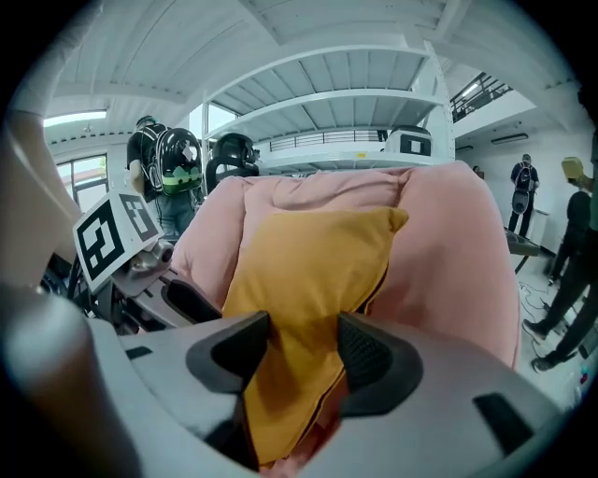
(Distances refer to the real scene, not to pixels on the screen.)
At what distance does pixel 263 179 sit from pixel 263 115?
0.97m

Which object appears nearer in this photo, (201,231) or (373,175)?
(373,175)

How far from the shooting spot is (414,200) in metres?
0.17

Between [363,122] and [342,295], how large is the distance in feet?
5.09

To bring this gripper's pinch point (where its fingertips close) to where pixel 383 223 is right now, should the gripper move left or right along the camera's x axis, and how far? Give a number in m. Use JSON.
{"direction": "right", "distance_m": 0.067}

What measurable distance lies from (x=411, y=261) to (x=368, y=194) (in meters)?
0.13

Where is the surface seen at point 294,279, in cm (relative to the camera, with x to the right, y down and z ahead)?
(-0.7, 2.6, 9.7)

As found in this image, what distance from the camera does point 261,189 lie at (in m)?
0.33

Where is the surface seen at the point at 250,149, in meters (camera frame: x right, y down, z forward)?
(-0.313, -0.543, 0.711)

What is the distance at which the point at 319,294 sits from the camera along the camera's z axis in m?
0.09

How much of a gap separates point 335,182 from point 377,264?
0.19 metres

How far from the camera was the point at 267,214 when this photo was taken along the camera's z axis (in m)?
0.31

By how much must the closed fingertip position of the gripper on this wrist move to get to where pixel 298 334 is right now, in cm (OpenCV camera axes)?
(0.3, 1.2, -1.8)

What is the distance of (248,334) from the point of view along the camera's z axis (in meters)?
0.07

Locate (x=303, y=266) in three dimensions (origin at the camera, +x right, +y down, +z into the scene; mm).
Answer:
(-1, 17, 98)

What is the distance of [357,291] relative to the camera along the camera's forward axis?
0.289 ft

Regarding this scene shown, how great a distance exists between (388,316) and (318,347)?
95mm

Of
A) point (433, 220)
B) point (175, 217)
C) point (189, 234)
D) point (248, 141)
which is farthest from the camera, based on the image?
point (175, 217)

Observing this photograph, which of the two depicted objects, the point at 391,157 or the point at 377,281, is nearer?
the point at 377,281

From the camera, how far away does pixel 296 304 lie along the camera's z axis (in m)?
0.09

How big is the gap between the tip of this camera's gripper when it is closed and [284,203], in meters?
0.23

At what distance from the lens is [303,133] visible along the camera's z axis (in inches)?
50.63

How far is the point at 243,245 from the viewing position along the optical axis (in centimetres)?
36.2

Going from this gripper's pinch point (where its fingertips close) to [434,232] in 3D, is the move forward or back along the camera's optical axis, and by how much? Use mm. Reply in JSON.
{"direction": "forward", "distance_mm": 21}

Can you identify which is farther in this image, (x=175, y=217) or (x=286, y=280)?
(x=175, y=217)

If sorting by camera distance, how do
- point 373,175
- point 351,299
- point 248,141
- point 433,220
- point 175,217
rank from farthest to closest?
point 175,217
point 248,141
point 373,175
point 433,220
point 351,299

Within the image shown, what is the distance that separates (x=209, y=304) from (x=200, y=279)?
20.1 centimetres
